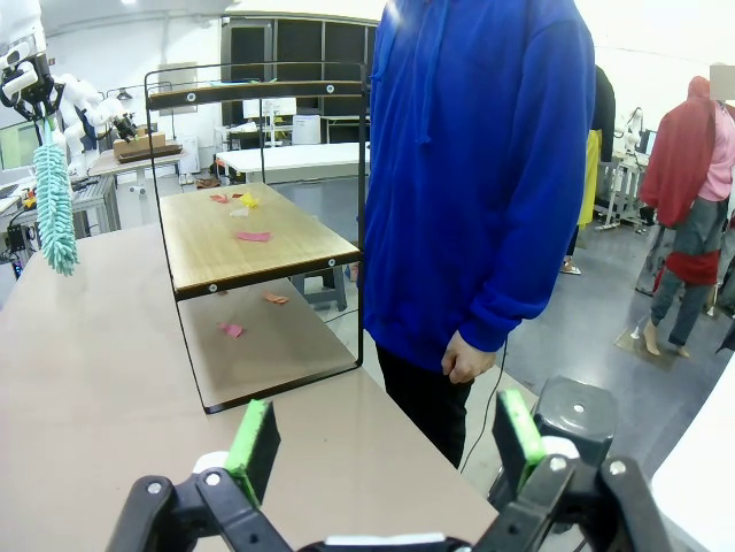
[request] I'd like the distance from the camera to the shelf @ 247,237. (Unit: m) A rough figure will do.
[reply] 0.49
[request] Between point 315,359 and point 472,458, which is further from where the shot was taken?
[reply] point 472,458
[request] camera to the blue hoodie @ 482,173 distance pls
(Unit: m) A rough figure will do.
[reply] 0.51
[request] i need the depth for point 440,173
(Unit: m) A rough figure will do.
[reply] 0.54
